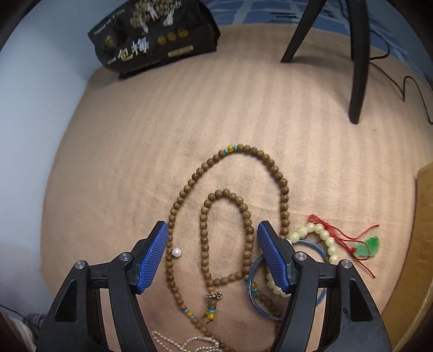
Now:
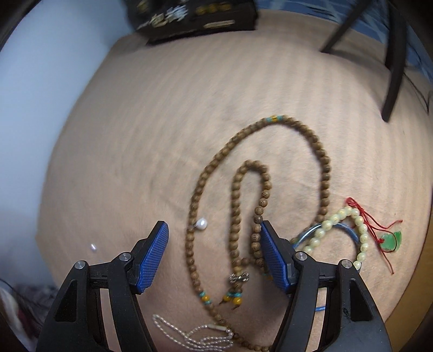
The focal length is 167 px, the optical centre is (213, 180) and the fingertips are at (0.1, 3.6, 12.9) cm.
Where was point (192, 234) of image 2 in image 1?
[170, 261]
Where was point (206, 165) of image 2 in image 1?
[174, 201]
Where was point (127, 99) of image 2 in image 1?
[106, 138]
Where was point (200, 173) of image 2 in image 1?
[170, 209]
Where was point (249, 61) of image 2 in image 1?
[209, 89]
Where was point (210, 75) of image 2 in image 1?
[174, 109]
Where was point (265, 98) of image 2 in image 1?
[223, 128]
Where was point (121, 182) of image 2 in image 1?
[109, 218]
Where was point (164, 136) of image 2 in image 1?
[139, 175]
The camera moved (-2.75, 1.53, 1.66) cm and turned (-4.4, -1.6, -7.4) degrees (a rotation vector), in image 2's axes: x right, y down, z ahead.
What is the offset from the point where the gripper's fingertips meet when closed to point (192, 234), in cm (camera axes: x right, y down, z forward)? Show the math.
In image 1: (170, 261)
Lens distortion: too large to triangulate
Depth ≈ 12.8 cm
Right of the camera ≈ -1.7 cm
Down from the camera ≈ 4.3 cm
From the fingertips = (right, down, depth) − fingertips = (-1.7, 4.3, 12.8) − (0.1, 3.6, 12.9) = (-1.8, 0.7, -0.1) cm
Would the fingertips close on that exact spot? yes
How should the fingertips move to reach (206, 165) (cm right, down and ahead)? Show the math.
In image 1: (174, 201)
Lens distortion: small
Corrected for the turn = (174, 201) rotated by (4.4, 1.6, 7.4) degrees = (178, 183)
Parallax in x = 178 − 206 = -28 px
Pixels from centre = 178 − 213 = -35 px
Depth = (focal length × move right − pixels from centre × move ahead) / parallax = (167 × (-2.75) − (-35) × 1.66) / (-28) = (-459.25 − (-58.1)) / (-28) = -401.15 / (-28) = 14.3 cm
Right of the camera = (x − centre x) × depth / focal length = (206 − 213) × 14.3 / 167 = -0.6 cm
Down from the camera = (y − centre y) × depth / focal length = (165 − 180) × 14.3 / 167 = -1.3 cm
From the fingertips = (right, down, depth) − fingertips = (-0.6, -1.3, 14.3) − (0.1, 3.6, 12.9) = (-0.7, -4.9, 1.4) cm
Would the fingertips close on that exact spot? no
